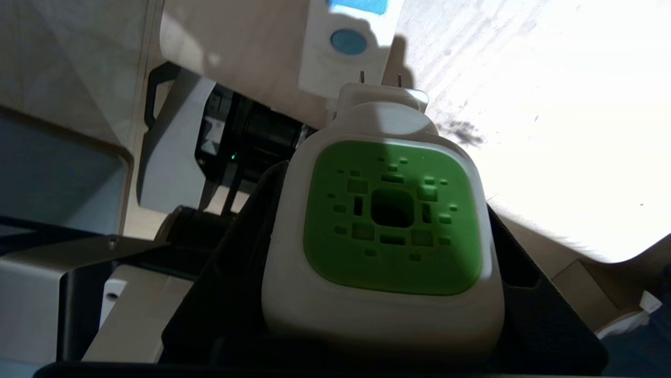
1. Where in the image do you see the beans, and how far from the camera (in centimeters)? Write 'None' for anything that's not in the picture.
None
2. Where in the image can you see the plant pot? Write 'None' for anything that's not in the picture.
None
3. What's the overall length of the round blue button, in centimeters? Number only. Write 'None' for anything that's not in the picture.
2.3
